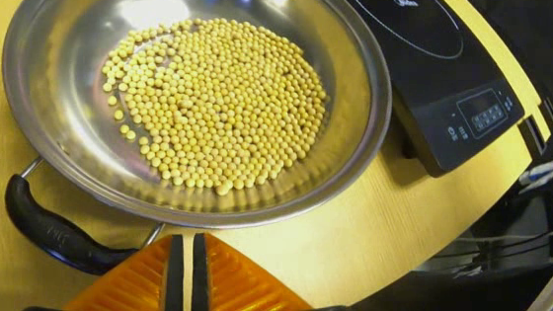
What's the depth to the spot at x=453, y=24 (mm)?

362 millimetres.

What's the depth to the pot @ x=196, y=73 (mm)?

236 millimetres.

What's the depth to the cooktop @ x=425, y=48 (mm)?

301 millimetres.

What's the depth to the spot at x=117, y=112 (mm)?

200 millimetres.

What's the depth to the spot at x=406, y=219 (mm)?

267 millimetres.

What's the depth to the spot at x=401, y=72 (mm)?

268 millimetres.

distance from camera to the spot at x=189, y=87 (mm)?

230 millimetres.

